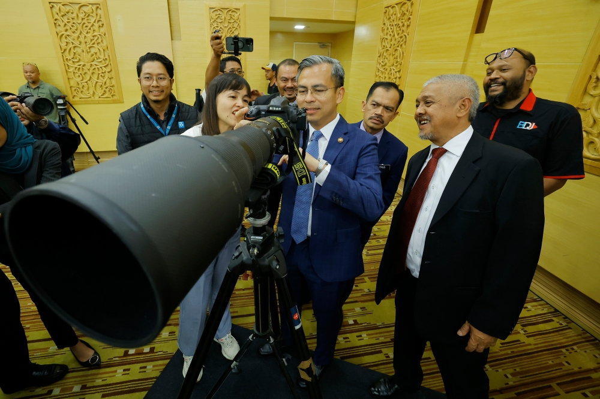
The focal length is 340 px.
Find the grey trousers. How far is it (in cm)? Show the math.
Position in the image: (204, 302)
Edges: (184, 354), (238, 229)
Size in the image = sqrt((238 - 184)**2 + (354 - 229)**2) = 136 px
Real size ~ 72.2 cm
Depth = focal length * real size / size in the image = 340 * 72.2 / 136 = 180.5 cm
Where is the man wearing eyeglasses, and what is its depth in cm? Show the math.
Position in the image: (327, 203)
Edges: (320, 376), (334, 60)
Size in the image = sqrt((334 - 320)**2 + (376 - 60)**2) = 316 px
Real size ~ 149.6 cm
Depth = focal length * real size / size in the image = 340 * 149.6 / 316 = 161.0 cm
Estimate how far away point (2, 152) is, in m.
1.54
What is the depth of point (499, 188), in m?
1.31
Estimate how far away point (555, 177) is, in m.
2.12
